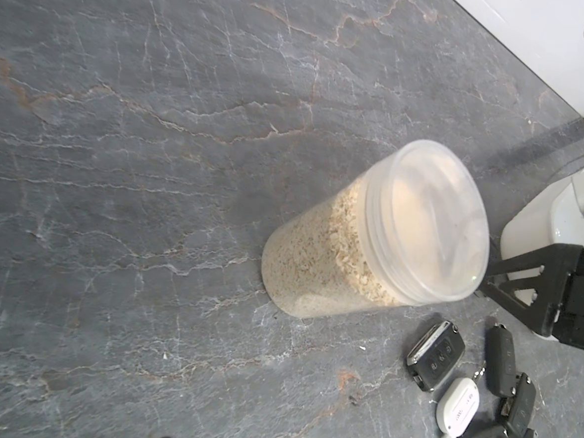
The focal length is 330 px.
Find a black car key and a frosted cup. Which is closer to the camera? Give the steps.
Black car key: at (437, 350), depth: about 27.7 cm
Frosted cup: at (391, 244), depth: about 12.1 cm
Comparison: 12.1 < 27.7
Answer: frosted cup
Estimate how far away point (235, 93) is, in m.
0.230
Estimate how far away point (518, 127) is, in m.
0.484
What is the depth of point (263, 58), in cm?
24.8
